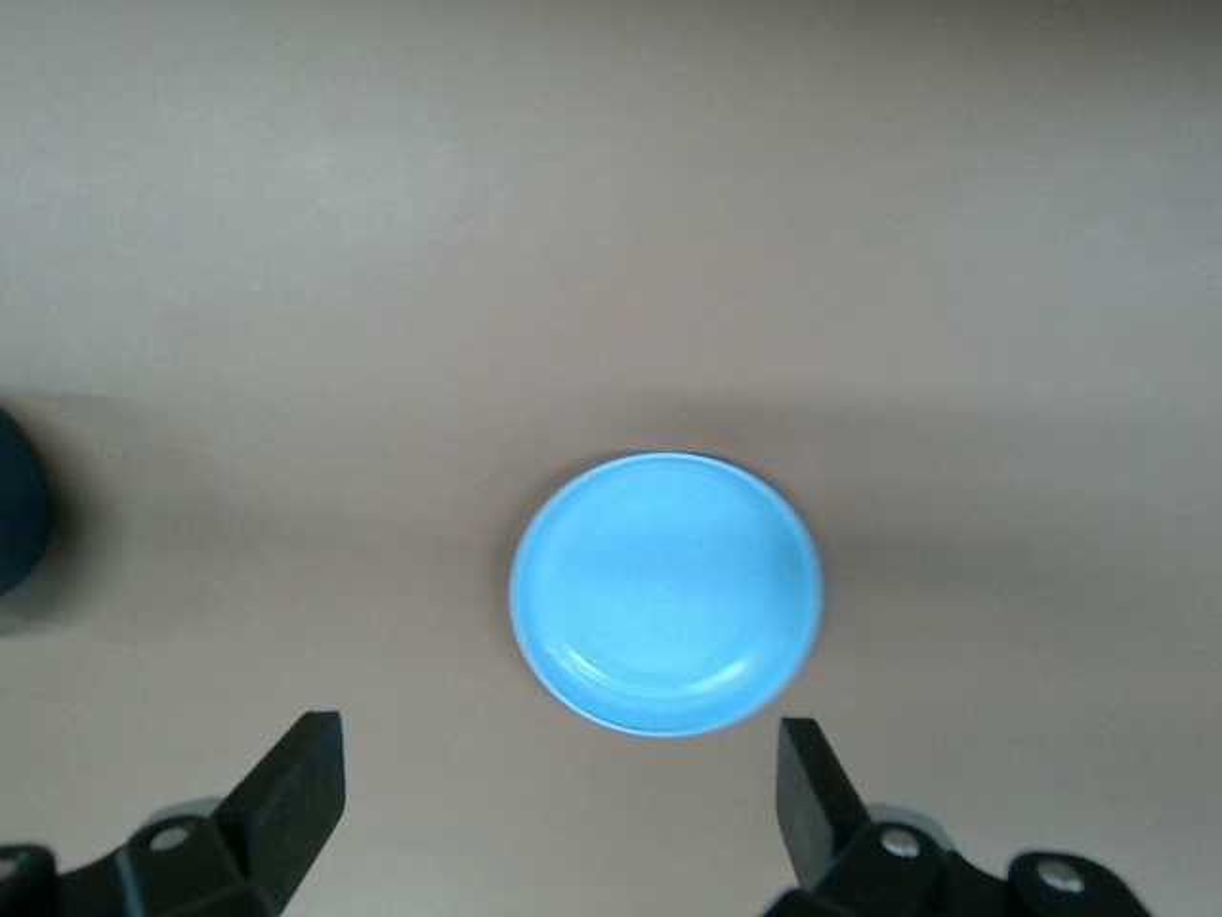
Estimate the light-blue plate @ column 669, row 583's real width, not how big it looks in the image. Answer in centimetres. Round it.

20

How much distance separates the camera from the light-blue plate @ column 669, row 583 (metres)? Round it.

0.50

